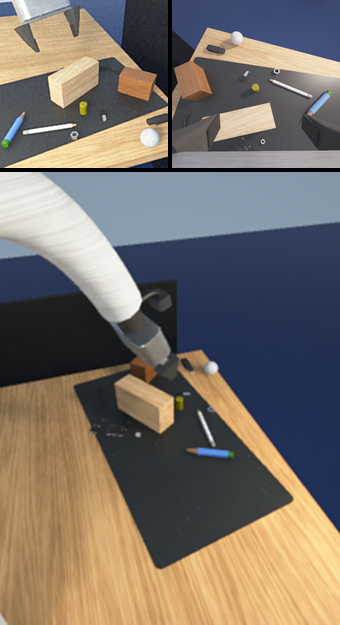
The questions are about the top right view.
What is the distance between the camera and the cylinder at (255, 87)?
[1] 647 millimetres
[2] 178 millimetres
[3] 274 millimetres
[4] 421 millimetres
Answer: 3
In this picture, how far from the camera is the key at (243, 77)?
[1] 448 millimetres
[2] 311 millimetres
Answer: 2
Estimate the true distance between the marker at (319, 102) and the key at (243, 77).
[1] 216 millimetres
[2] 88 millimetres
[3] 56 millimetres
[4] 138 millimetres
Answer: 1
